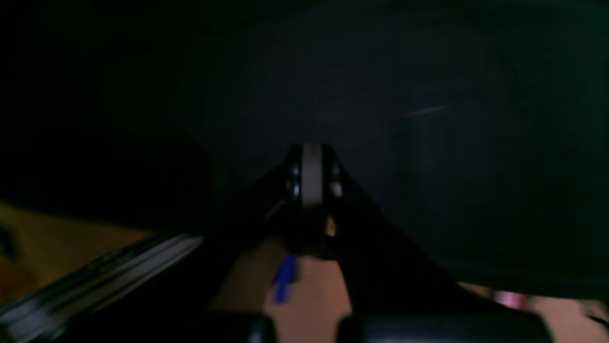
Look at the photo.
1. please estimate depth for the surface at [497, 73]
It's about 7.1 inches away.
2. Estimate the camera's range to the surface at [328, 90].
About 8.6 inches from the camera.
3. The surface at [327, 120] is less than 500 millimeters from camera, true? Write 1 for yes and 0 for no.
1
